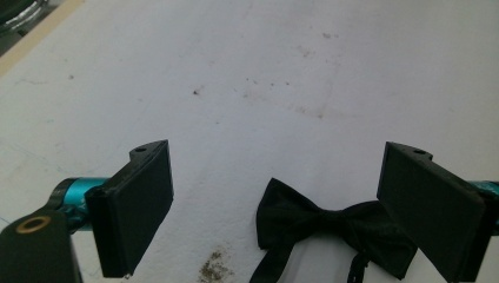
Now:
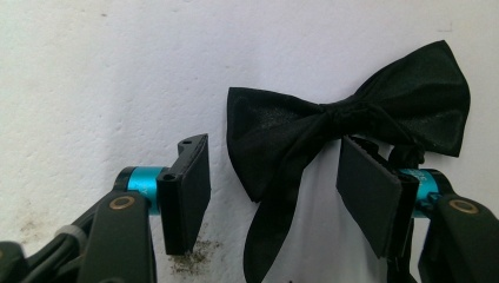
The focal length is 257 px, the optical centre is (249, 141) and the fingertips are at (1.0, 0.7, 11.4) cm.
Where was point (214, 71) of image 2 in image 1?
[264, 169]
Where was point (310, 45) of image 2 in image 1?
[325, 170]
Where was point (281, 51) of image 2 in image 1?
[307, 168]
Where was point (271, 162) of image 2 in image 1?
[278, 229]
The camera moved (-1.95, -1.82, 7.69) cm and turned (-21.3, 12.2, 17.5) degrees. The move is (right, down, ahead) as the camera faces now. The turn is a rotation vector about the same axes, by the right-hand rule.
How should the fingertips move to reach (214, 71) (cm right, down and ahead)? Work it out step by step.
In image 1: (264, 169)
Lens distortion: small
Corrected for the turn = (264, 169) rotated by (21.3, -12.2, -17.5) degrees = (202, 75)
Parallax in x = 202 - 214 = -12 px
Pixels from centre = 202 - 249 = -47 px
Depth = (focal length * move right - pixels from centre * move ahead) / parallax = (257 * (-1.95) - (-47) * 7.69) / (-12) = (-501.15 - (-361.43)) / (-12) = -139.72 / (-12) = 11.6 cm
Right of the camera = (x - centre x) * depth / focal length = (214 - 249) * 11.6 / 257 = -1.6 cm
Down from the camera = (y - centre y) * depth / focal length = (71 - 141) * 11.6 / 257 = -3.2 cm
Offset = (right, down, depth) - fingertips = (-1.6, -3.2, 11.6) - (1.0, 0.7, 11.4) = (-2.6, -3.9, 0.2) cm
If I closed now, would that point be between the fingertips? no
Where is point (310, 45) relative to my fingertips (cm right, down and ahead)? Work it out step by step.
In image 1: (325, 170)
Lens distortion: small
Corrected for the turn = (325, 170) rotated by (21.3, -12.2, -17.5) degrees = (261, 58)
Parallax in x = 261 - 310 = -49 px
Pixels from centre = 261 - 249 = 12 px
Depth = (focal length * move right - pixels from centre * move ahead) / parallax = (257 * (-1.95) - 12 * 7.69) / (-49) = (-501.15 - 92.28) / (-49) = -593.43 / (-49) = 12.1 cm
Right of the camera = (x - centre x) * depth / focal length = (310 - 249) * 12.1 / 257 = 2.9 cm
Down from the camera = (y - centre y) * depth / focal length = (45 - 141) * 12.1 / 257 = -4.5 cm
Offset = (right, down, depth) - fingertips = (2.9, -4.5, 12.1) - (1.0, 0.7, 11.4) = (1.9, -5.2, 0.7) cm
If I closed now, would that point be between the fingertips? no
